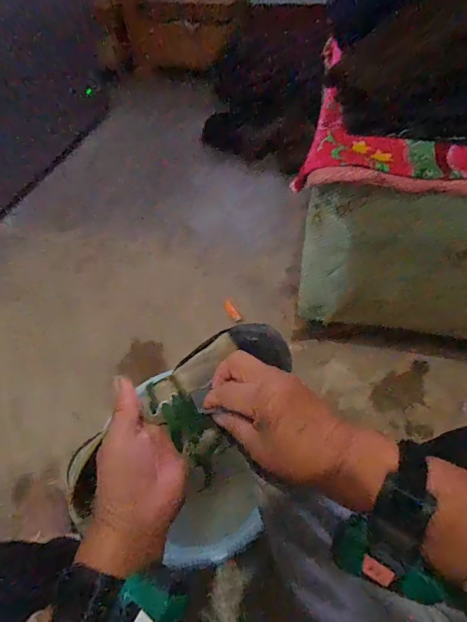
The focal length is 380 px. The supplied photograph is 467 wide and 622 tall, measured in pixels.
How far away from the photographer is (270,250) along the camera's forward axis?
41.29 inches

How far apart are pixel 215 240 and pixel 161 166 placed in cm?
24.3

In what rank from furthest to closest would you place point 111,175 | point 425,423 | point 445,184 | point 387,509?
point 111,175
point 425,423
point 445,184
point 387,509

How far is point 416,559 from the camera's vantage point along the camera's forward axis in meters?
0.262

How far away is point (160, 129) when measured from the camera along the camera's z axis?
965 millimetres

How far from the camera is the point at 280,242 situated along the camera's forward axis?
3.385 feet

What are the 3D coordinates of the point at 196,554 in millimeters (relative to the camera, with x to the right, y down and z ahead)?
(-29, 193, 298)

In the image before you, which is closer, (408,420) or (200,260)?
(408,420)

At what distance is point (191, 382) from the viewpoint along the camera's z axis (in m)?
0.360

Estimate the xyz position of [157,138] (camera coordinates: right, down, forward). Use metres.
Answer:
(-0.198, -0.449, 0.976)

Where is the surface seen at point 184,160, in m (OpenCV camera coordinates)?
(-0.132, -0.404, 1.008)

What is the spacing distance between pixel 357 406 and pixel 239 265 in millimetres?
498

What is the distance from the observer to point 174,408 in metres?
0.345

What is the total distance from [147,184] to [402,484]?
958 millimetres

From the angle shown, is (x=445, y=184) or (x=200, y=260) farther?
(x=200, y=260)

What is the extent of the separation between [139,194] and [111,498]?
89.3 centimetres

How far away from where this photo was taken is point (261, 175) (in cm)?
98.9

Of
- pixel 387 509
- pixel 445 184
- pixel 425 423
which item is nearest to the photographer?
pixel 387 509

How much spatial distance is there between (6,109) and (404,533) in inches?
40.06

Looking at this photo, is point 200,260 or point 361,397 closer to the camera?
point 361,397

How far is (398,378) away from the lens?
2.824ft

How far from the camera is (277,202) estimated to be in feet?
3.282

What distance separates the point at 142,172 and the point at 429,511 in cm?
98.5
